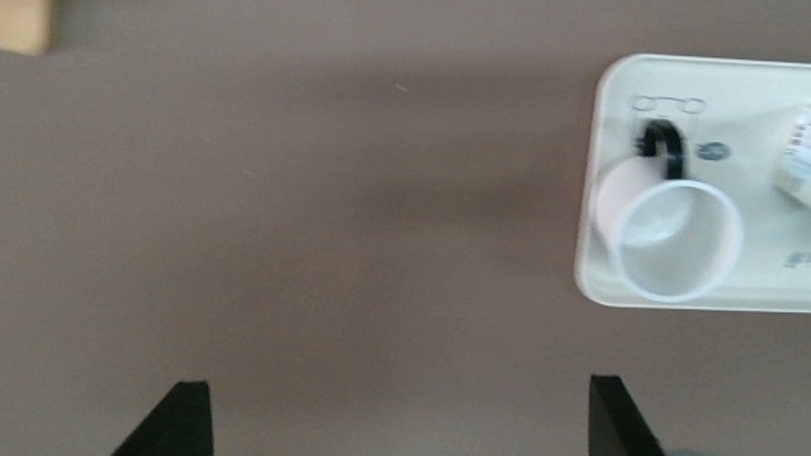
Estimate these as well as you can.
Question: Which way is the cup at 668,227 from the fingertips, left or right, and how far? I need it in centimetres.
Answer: Probably 20.1 cm to the right.

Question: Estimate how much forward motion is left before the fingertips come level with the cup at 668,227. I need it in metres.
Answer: That'd be 0.381 m.

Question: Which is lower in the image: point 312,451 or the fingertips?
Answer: In the image, point 312,451 appears lower than the fingertips.

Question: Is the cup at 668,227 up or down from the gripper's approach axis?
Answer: For pointing at the cup at 668,227, the required vertical shift in the gripper's frame is down.

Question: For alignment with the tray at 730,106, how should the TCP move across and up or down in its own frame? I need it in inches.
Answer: It's 9.5 in to the right and 2.6 in up in the gripper's frame.

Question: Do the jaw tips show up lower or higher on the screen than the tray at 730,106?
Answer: The jaw tips are lower in the photo.

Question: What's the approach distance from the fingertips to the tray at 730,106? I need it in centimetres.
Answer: I'd say 36.2 cm.

